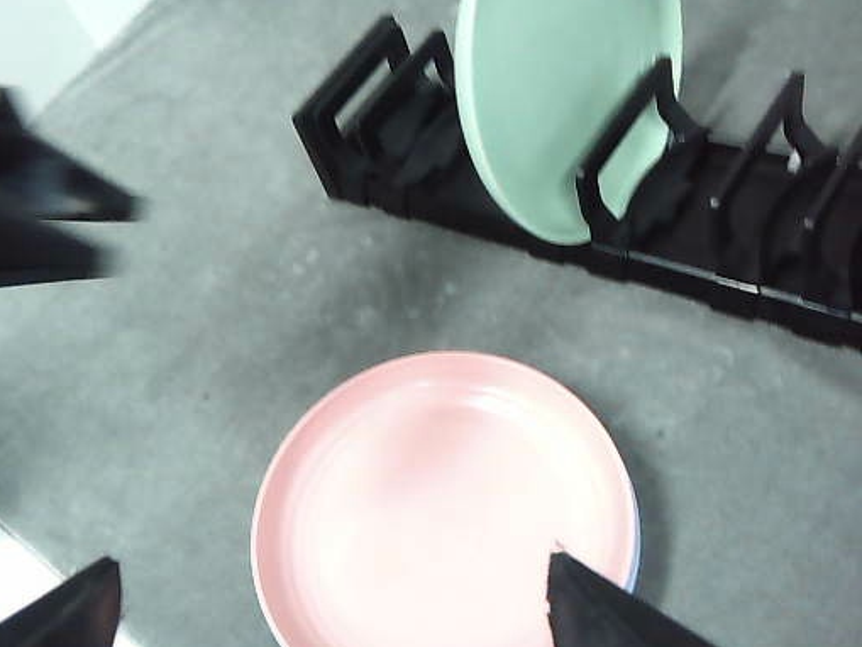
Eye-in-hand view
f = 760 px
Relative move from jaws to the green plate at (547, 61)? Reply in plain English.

Estimate: 12.1 centimetres to the right, 9.2 centimetres up and 37.0 centimetres forward.

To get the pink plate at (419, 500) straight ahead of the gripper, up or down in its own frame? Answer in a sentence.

In the gripper's frame, the vertical direction toward the pink plate at (419, 500) is down.

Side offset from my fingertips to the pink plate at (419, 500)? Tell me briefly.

4.9 centimetres to the right, approximately.

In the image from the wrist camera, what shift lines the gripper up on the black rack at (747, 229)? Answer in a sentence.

Translate 23.0 centimetres to the right and 0.5 centimetres up.

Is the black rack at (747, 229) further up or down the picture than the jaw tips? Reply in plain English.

In the picture, the black rack at (747, 229) appears further up.

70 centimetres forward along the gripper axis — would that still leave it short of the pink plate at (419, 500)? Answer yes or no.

no

